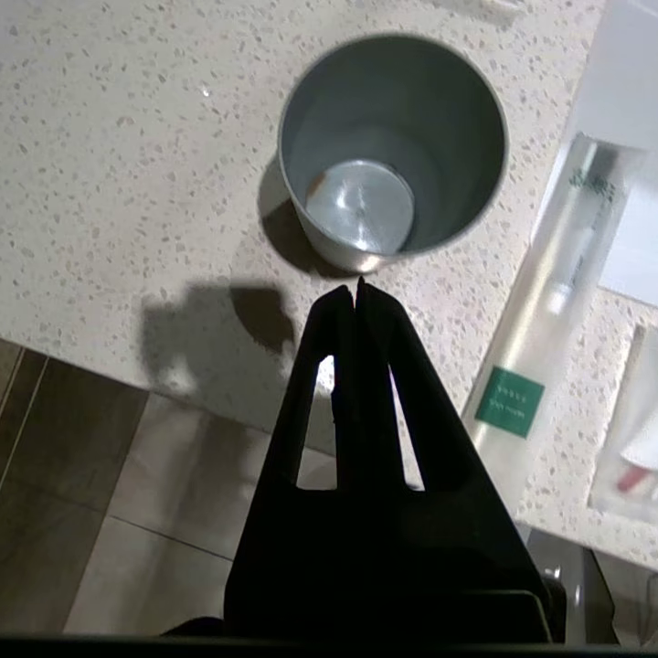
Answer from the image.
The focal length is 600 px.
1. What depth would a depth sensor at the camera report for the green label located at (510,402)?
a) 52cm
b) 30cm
b)
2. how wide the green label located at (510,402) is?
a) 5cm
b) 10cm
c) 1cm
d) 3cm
d)
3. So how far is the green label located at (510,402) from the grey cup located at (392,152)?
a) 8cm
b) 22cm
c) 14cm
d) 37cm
c)
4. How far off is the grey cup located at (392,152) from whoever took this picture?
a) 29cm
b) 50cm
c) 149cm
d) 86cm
a)
